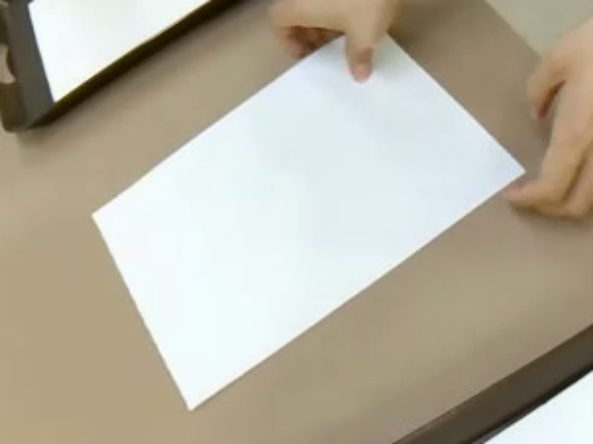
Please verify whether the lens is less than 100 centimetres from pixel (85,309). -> yes
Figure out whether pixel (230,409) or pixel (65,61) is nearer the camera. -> pixel (230,409)
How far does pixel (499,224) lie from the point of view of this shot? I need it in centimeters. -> 47.6 centimetres
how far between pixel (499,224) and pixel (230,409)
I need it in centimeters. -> 22.7 centimetres
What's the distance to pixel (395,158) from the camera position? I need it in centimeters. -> 52.9 centimetres
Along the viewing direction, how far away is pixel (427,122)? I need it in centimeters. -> 53.5 centimetres
